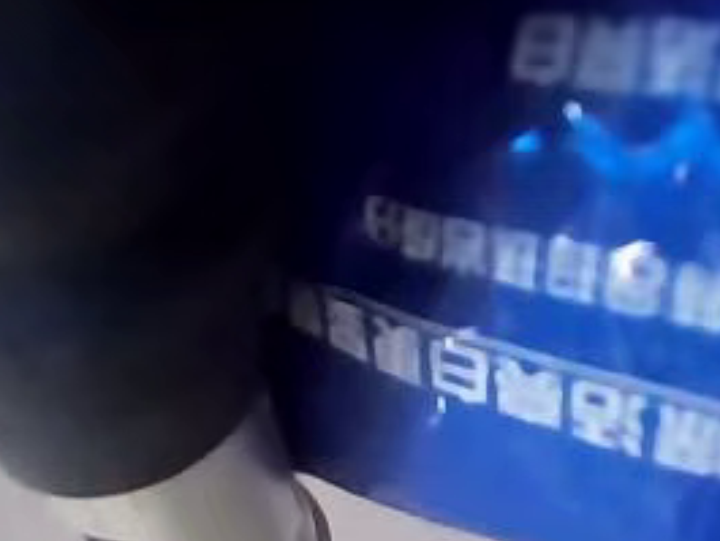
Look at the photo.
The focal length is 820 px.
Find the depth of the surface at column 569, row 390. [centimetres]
6.9 centimetres from the camera.

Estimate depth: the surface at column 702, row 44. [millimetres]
Approximately 62 millimetres.

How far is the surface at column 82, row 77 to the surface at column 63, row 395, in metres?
I'd say 0.026 metres.

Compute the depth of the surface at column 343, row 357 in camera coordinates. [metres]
0.079 metres, roughly.

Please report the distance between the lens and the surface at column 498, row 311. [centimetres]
About 7.0 centimetres from the camera.

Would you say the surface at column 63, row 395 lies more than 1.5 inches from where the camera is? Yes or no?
Yes

